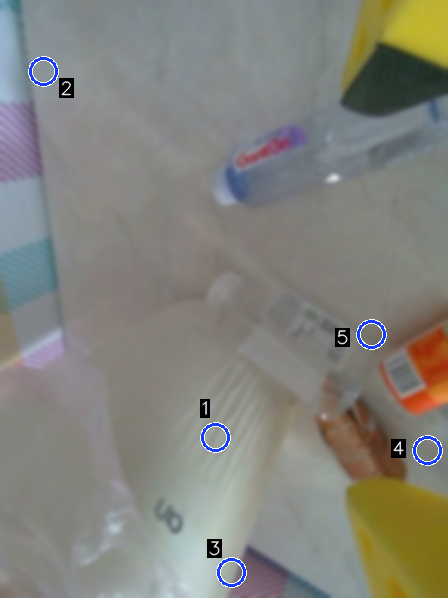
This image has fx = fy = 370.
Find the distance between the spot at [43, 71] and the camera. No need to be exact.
41 cm.
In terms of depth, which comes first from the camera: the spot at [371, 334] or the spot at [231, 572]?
The spot at [231, 572].
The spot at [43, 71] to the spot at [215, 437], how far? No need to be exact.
43 cm.
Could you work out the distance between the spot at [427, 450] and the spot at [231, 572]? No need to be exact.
25 cm.
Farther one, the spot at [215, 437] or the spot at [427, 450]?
The spot at [427, 450].
